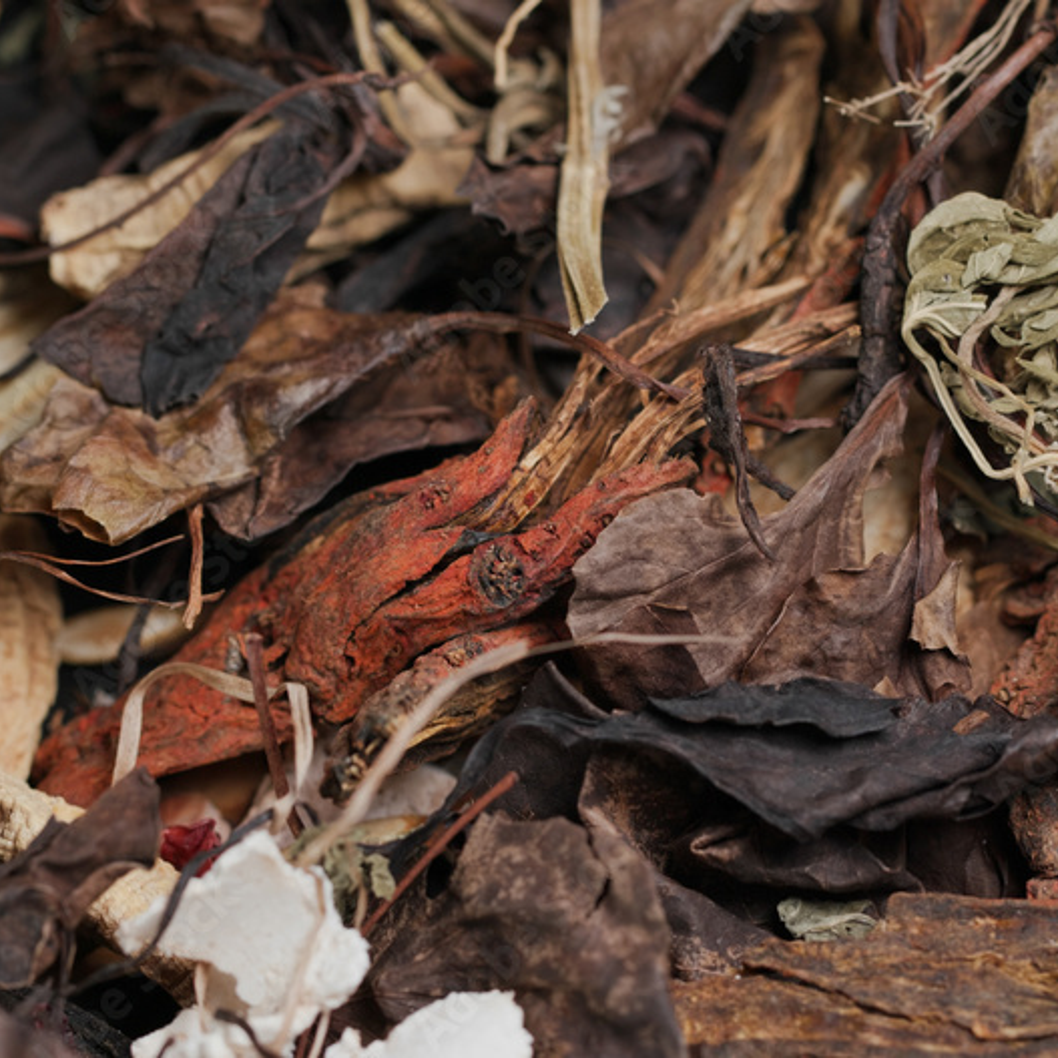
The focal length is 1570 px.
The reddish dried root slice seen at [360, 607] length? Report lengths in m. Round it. approximately 0.05 metres
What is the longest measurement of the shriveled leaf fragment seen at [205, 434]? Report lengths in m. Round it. approximately 0.03 metres
